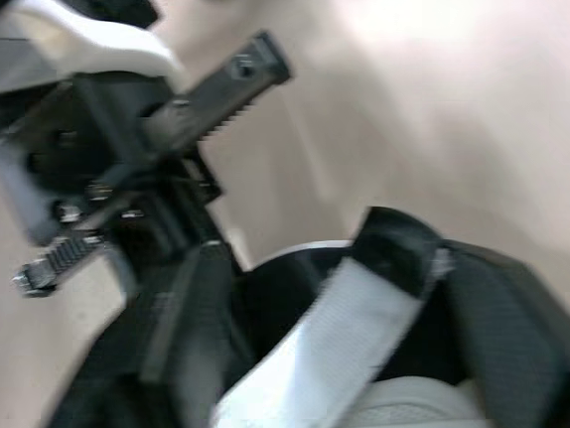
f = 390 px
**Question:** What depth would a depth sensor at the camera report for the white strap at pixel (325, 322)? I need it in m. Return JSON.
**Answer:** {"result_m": 0.096}

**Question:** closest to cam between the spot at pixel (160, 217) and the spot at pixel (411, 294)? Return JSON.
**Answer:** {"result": "spot at pixel (411, 294)"}

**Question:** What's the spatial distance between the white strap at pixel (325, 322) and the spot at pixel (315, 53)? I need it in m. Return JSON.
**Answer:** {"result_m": 0.116}

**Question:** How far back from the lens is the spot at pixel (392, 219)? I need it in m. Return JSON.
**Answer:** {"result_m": 0.097}

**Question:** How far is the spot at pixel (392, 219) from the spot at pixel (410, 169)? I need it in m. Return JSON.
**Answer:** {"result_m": 0.052}

